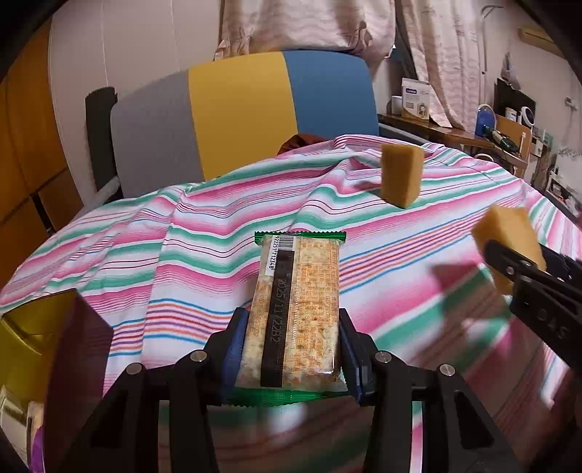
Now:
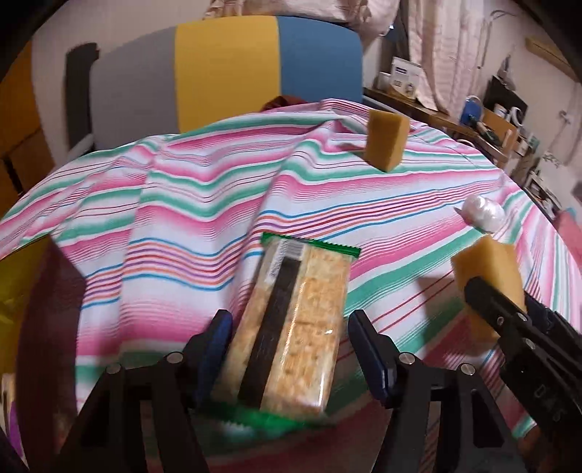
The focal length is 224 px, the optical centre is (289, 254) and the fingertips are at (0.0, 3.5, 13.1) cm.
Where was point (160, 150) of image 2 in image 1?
[181, 202]
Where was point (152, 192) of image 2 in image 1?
[171, 250]
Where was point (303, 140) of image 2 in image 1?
[318, 185]
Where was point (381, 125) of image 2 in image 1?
[394, 159]
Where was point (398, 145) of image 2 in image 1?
[413, 178]
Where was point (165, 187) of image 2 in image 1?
[183, 244]
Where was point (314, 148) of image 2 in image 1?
[329, 193]
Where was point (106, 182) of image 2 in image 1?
[130, 235]
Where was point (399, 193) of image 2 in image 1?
[419, 230]
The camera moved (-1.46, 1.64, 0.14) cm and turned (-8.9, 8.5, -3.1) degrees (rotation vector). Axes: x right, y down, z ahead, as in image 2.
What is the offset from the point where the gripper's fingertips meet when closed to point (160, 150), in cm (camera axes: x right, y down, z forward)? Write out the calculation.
Same point in image 1: (181, 202)
Lens distortion: too large to triangulate
Estimated depth ≈ 22.6 cm
Right of the camera ≈ -16.2 cm
Down from the camera ≈ -13.1 cm
Offset = (right, down, depth) - fingertips = (-16.2, -13.1, 22.6) - (0.0, 3.5, 13.1) = (-16.2, -16.6, 9.5) cm
Between the fingers? no
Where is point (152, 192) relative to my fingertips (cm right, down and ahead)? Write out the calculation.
Same point in image 1: (171, 250)
Lens distortion: too large to triangulate
Estimated depth ≈ 16.9 cm
Right of the camera ≈ -12.3 cm
Down from the camera ≈ -5.6 cm
Offset = (right, down, depth) - fingertips = (-12.3, -5.6, 16.9) - (0.0, 3.5, 13.1) = (-12.3, -9.1, 3.8) cm
Between the fingers? no
